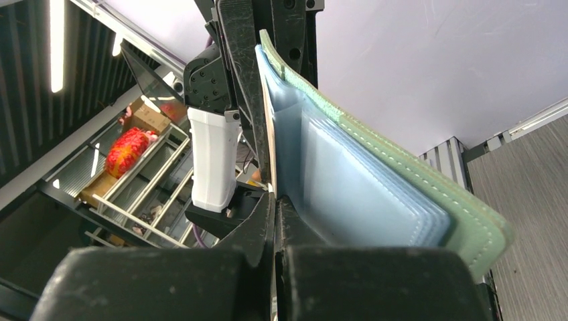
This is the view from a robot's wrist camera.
Which one is farther, camera-wise: the point at (433,182) or the point at (67,204)? Use a full sentence. For the point at (433,182) versus the point at (67,204), the deeper object is the point at (67,204).
distance the point at (41,127) and the point at (67,204)
Answer in cm. Use a full sentence. The point at (41,127) and the point at (67,204) sit about 93.7 centimeters from each other.
Which would the camera see as farther away: the point at (299,27) or the point at (462,128)? Use a full sentence. Given the point at (299,27) and the point at (462,128), the farther one from the lens is the point at (462,128).
